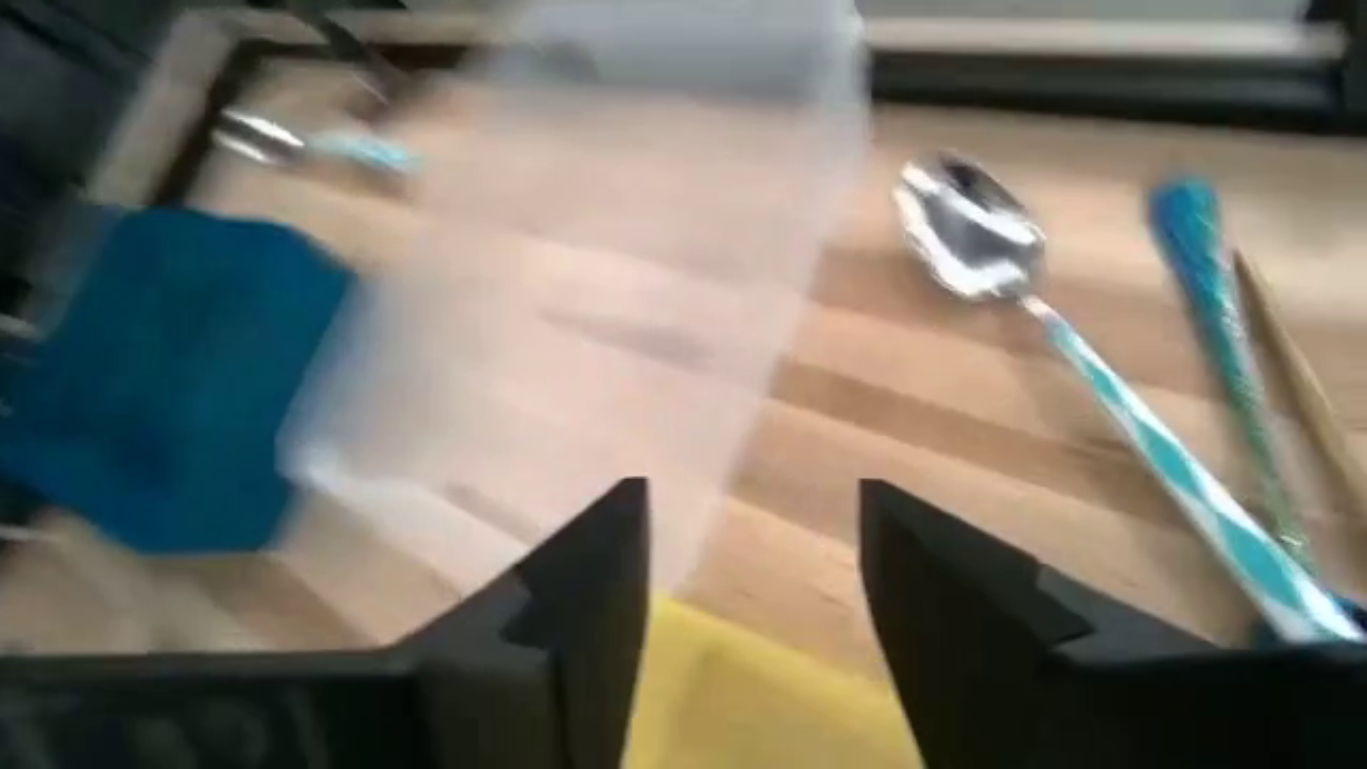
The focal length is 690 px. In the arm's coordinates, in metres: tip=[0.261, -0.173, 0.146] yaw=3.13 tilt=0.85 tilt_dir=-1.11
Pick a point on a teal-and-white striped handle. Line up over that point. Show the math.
Teal-and-white striped handle: at (1297, 605)
Where the gripper would land: (935, 586)
Offset right in the image: about 0.097 m
Offset up in the image: about -0.010 m
Image right, in the arm's axes = (cos(yaw), sin(yaw)) = (cos(3.13), sin(3.13)) = (-1.000, 0.012)
Image up, in the arm's axes = (-sin(yaw), cos(yaw)) = (-0.012, -1.000)
Move = offset right * image right + offset up * image up = 0.097 * (-1.000, 0.012) + (-0.010) * (-0.012, -1.000) = (-0.097, 0.011) m
New position = tip + move = (0.261, -0.173) + (-0.097, 0.011) = (0.164, -0.162) m
Length of the move = sqrt((-0.097)^2 + 0.011^2) = 0.098 m
Lined up before the move (within 0.02 m)? 0.098 >= 0.02, so no
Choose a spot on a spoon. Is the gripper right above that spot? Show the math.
Spoon: at (975, 236)
Where the gripper would land: (935, 586)
Offset right in the image: about 0.032 m
Offset up in the image: about 0.124 m
Image right, in the arm's axes = (cos(yaw), sin(yaw)) = (cos(3.13), sin(3.13)) = (-1.000, 0.012)
Image up, in the arm's axes = (-sin(yaw), cos(yaw)) = (-0.012, -1.000)
Move = offset right * image right + offset up * image up = 0.032 * (-1.000, 0.012) + 0.124 * (-0.012, -1.000) = (-0.033, -0.124) m
New position = tip + move = (0.261, -0.173) + (-0.033, -0.124) = (0.228, -0.297) m
Length of the move = sqrt((-0.033)^2 + (-0.124)^2) = 0.128 m
Lined up (within 0.02 m)? 0.128 >= 0.02, so no
